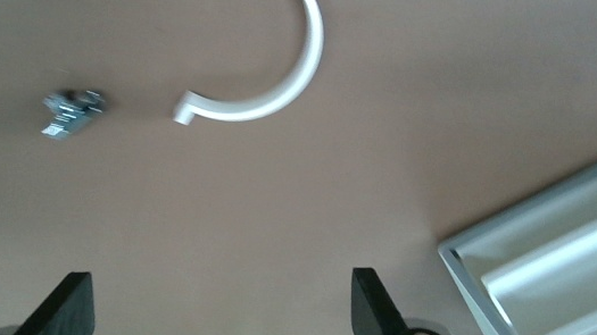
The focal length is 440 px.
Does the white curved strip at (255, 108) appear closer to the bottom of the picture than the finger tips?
No.
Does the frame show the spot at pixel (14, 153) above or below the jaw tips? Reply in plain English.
In the frame, the spot at pixel (14, 153) is above the jaw tips.
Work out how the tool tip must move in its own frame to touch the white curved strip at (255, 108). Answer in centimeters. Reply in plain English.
Expressed in the hand's own frame, the displacement to the white curved strip at (255, 108) is 1.2 centimeters to the right, 4.4 centimeters up and 27.6 centimeters forward.
